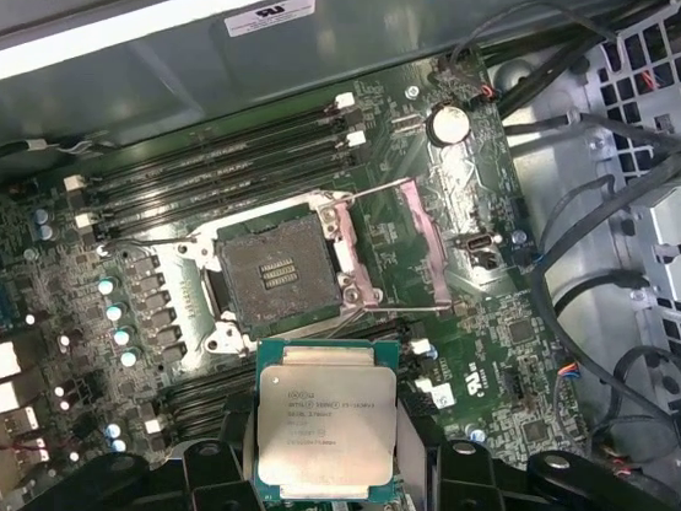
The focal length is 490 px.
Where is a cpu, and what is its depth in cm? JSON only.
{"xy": [324, 423], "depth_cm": 14.6}
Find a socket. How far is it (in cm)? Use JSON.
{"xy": [276, 275], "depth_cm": 27.1}
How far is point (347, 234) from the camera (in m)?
0.260
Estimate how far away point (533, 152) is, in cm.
28.8
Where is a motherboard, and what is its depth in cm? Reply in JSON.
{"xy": [496, 332], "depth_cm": 27.7}
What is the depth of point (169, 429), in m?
0.264
